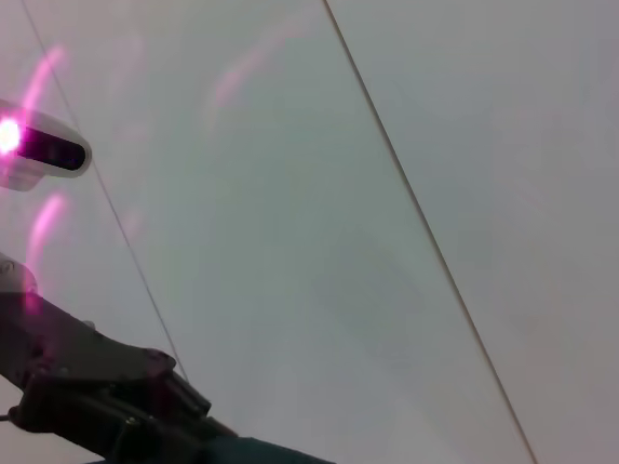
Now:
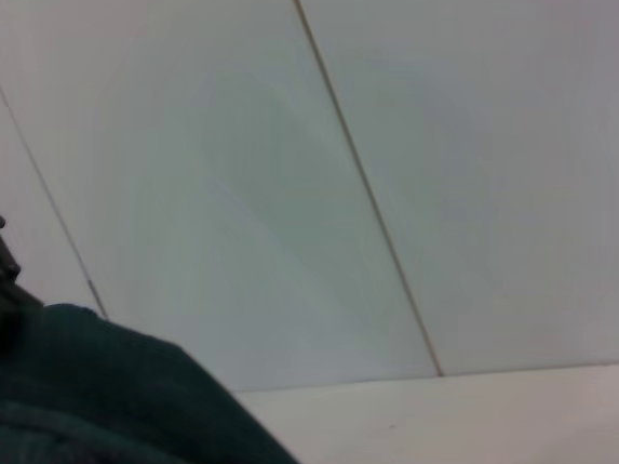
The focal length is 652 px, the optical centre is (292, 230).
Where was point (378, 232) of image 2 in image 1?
[478, 356]
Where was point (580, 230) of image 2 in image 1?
out of view
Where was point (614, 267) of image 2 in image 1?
out of view
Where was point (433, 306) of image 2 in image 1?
[539, 431]
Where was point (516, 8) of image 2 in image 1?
[597, 152]
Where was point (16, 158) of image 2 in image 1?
[133, 287]
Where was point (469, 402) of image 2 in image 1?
out of view
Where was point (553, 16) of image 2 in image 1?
out of view
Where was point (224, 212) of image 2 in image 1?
[325, 336]
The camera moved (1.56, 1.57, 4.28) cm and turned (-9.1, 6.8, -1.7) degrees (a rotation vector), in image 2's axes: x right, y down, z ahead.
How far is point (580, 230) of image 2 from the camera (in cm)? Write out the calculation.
In image 1: out of view, so can't triangulate
Depth by eye ~ 37.7 cm
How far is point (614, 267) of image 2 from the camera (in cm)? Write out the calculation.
In image 1: out of view, so can't triangulate
Depth by eye ~ 37.2 cm
